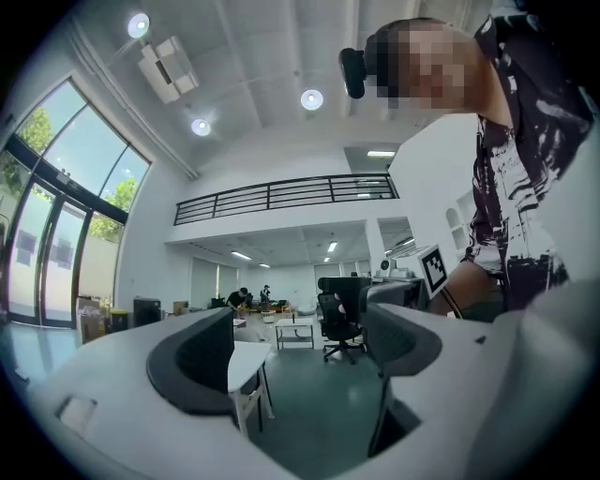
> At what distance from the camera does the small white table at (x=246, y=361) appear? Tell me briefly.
69 centimetres or so.
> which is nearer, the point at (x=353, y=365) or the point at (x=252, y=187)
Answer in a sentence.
The point at (x=353, y=365) is closer to the camera.
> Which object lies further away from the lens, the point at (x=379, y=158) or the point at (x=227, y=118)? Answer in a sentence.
That's the point at (x=379, y=158).
